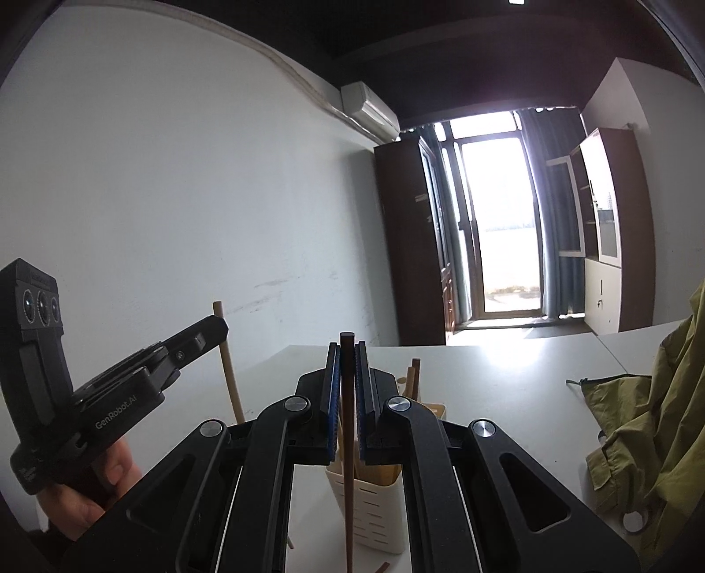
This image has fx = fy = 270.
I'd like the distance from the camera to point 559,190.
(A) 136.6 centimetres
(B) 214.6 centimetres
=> B
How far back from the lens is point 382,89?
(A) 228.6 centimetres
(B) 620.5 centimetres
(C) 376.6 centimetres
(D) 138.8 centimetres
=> A
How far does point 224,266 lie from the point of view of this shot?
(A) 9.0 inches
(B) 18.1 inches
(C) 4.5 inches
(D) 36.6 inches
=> D
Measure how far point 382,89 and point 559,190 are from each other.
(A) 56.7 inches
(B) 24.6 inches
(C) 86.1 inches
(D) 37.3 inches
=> C
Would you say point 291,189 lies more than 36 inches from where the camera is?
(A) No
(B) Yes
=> B
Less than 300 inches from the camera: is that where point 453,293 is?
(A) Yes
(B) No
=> A
